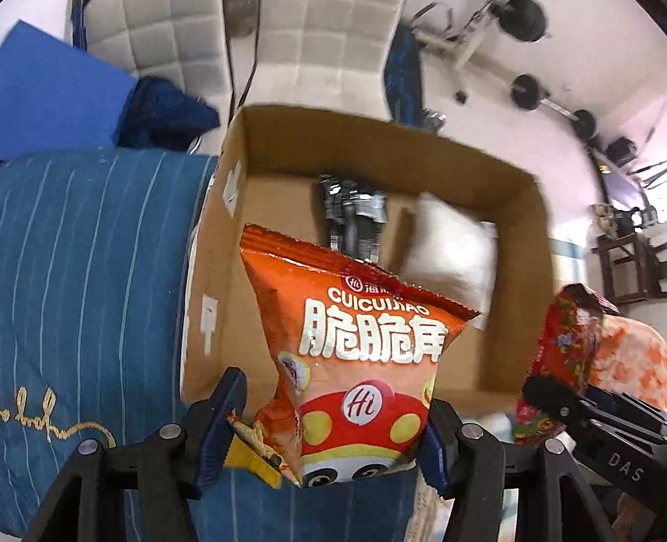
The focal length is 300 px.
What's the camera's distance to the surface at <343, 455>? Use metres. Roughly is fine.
0.08 metres

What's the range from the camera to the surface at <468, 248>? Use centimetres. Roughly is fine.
29 centimetres

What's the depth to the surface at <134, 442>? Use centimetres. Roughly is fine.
23 centimetres

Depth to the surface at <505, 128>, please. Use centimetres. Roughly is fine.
148 centimetres

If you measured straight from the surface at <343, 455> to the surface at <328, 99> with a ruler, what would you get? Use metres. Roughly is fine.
0.86 metres

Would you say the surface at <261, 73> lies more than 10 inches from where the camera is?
yes

